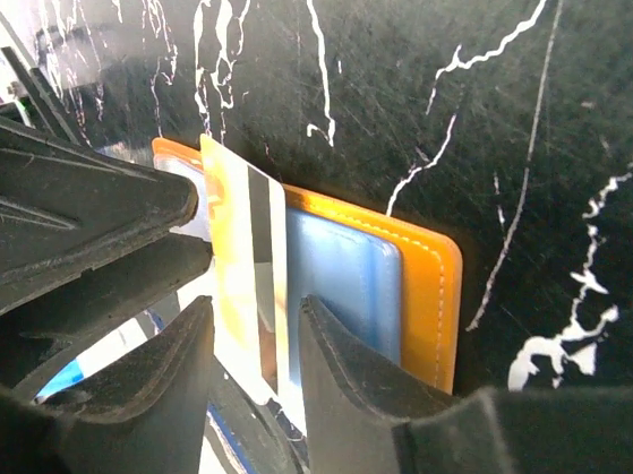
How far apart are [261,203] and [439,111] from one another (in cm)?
6.6

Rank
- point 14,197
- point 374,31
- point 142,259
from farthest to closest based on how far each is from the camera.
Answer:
point 142,259
point 14,197
point 374,31

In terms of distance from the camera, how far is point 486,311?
108mm

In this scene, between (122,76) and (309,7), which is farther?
(122,76)

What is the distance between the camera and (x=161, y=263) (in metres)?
0.193

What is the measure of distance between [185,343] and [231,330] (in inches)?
3.80

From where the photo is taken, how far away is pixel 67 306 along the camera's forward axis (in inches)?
7.20

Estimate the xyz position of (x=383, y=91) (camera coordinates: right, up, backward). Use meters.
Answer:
(0.014, 0.031, -0.107)

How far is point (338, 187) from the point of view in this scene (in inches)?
5.15

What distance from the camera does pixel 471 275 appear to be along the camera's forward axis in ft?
0.353

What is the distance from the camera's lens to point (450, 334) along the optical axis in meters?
0.116

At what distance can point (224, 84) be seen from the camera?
0.512 feet

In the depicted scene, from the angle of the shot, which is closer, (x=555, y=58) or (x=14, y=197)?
(x=555, y=58)

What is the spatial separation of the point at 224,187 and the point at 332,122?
54 mm

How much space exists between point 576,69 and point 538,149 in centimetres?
1.4

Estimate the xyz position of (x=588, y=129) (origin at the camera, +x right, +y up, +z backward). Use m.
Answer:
(0.041, 0.016, -0.079)

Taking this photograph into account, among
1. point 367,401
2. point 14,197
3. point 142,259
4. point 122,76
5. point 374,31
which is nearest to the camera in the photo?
point 367,401

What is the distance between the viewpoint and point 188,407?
9.7cm

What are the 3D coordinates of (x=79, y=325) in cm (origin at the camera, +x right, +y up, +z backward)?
(-9.1, -3.4, -18.0)

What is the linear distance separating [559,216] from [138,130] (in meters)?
0.202

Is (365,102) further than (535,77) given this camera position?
Yes

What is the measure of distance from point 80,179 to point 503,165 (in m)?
0.110

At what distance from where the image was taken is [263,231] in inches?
5.93
